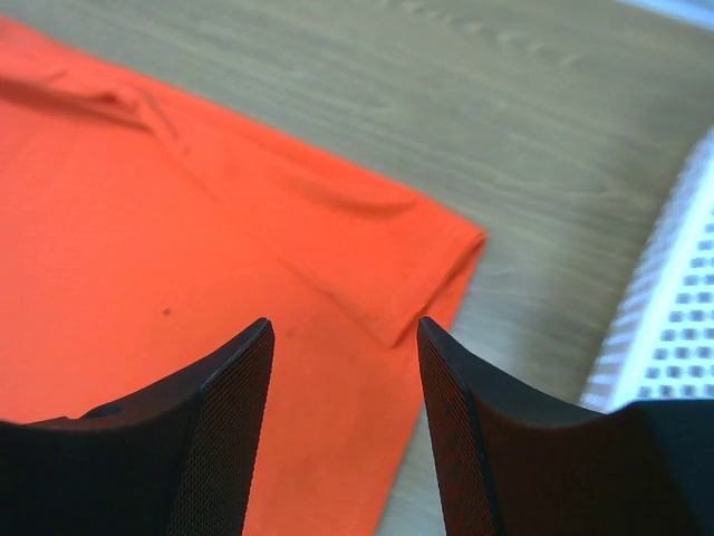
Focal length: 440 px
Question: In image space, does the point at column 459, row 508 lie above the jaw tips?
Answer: No.

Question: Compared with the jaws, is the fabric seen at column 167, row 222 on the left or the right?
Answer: Left.

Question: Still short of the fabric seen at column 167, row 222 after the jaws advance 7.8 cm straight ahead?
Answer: Yes.

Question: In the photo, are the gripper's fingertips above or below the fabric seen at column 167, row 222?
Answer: Below.

